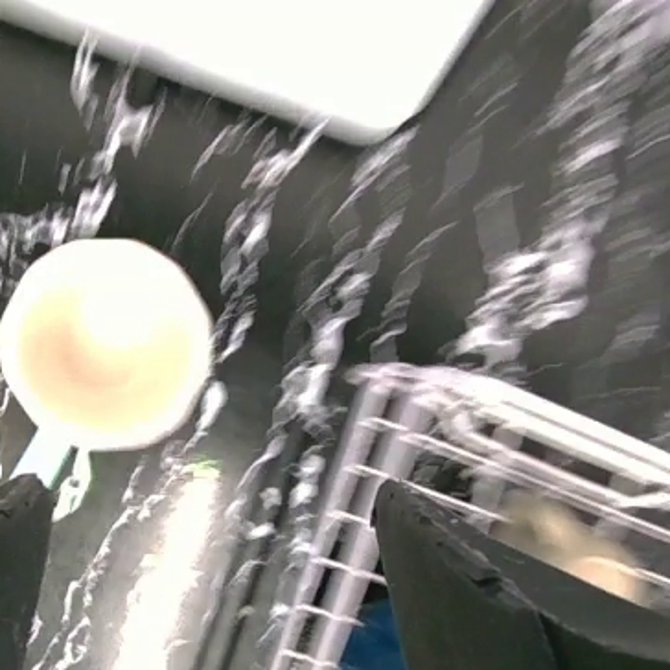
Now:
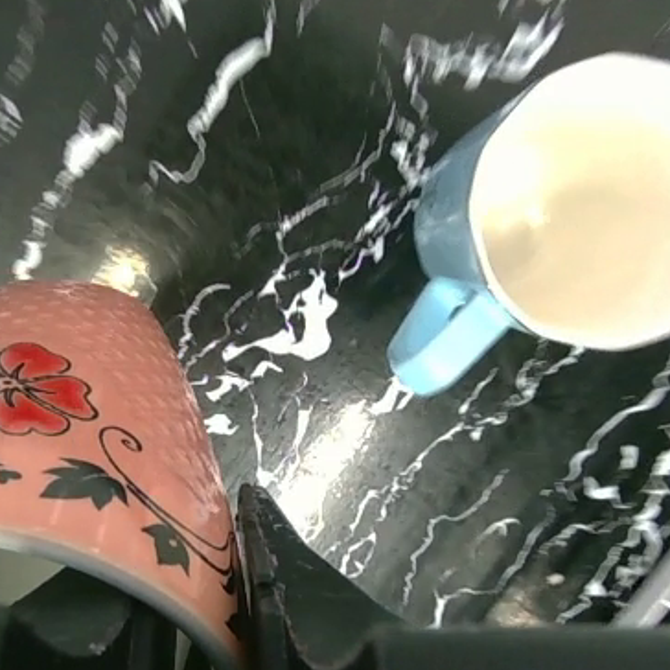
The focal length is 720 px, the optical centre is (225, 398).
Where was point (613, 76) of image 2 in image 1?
[78, 255]
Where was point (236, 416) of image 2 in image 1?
out of view
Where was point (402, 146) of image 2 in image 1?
hidden
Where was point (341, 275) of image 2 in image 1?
out of view
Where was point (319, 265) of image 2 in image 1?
out of view
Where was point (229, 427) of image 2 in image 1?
out of view
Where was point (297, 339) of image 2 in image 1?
out of view
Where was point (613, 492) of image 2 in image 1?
[269, 527]
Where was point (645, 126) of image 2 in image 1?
[113, 283]
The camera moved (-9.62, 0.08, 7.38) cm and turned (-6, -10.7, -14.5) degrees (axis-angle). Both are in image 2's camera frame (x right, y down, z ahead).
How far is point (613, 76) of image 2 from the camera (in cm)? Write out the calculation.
Match in image 1: (78, 255)
Lens distortion: small
With the camera's turn undone = (78, 255) rotated by (6, 10.7, 14.5) degrees = (261, 162)
Parallax in x = 261 − 613 = -352 px
Pixels from centre = 261 − 225 = 36 px
Depth = (focal length × move right − pixels from centre × move ahead) / parallax = (720 × (-9.62) − 36 × 7.38) / (-352) = (-6926.4 − 265.68) / (-352) = -7192.08 / (-352) = 20.4 cm
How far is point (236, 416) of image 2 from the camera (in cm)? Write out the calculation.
Match in image 1: out of view, so can't triangulate
Depth ≈ 33.7 cm
